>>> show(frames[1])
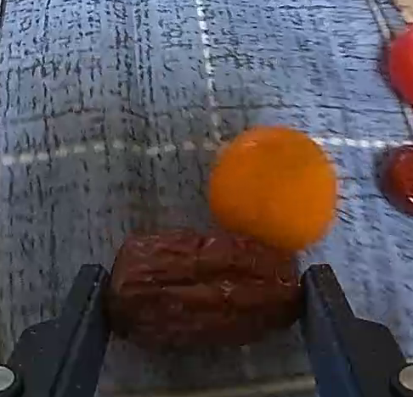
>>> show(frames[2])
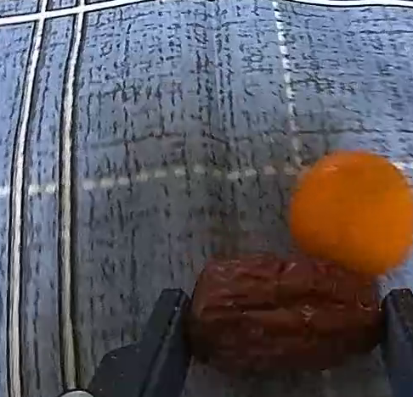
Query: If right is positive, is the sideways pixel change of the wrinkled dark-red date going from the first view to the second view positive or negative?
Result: positive
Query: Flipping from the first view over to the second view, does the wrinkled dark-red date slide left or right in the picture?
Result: right
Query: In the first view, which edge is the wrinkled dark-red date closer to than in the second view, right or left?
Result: left
